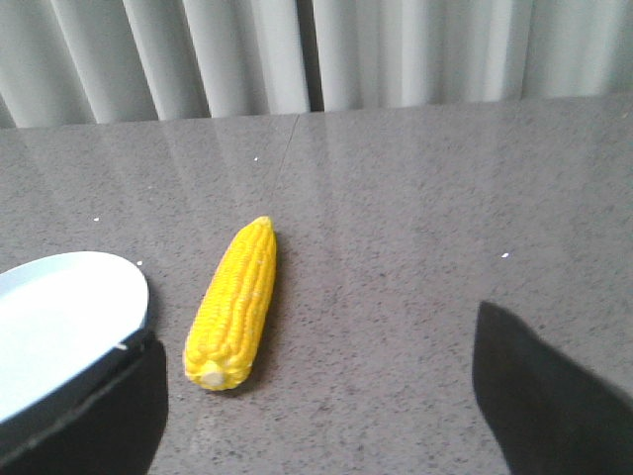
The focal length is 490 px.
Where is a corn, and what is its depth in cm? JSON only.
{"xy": [225, 333], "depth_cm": 32.1}
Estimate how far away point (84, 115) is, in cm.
81.0
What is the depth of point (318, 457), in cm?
29.6
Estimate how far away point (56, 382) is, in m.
0.361
